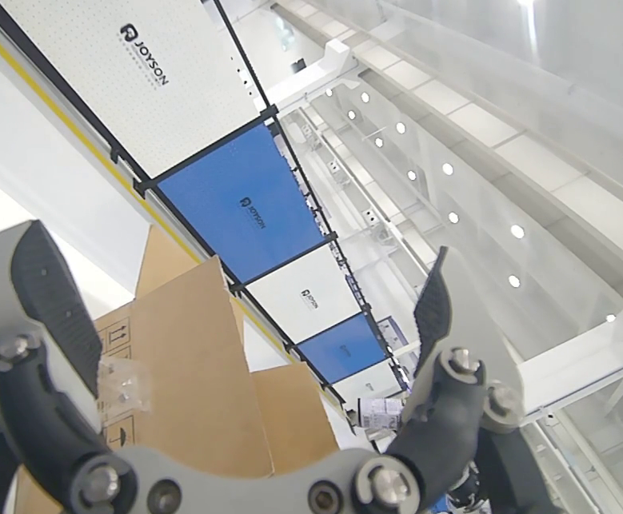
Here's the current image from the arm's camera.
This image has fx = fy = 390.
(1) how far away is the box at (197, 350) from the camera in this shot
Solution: Approximately 1.2 feet
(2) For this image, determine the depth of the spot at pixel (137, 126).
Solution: Approximately 7.7 feet
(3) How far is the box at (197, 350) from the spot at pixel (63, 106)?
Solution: Approximately 7.8 feet
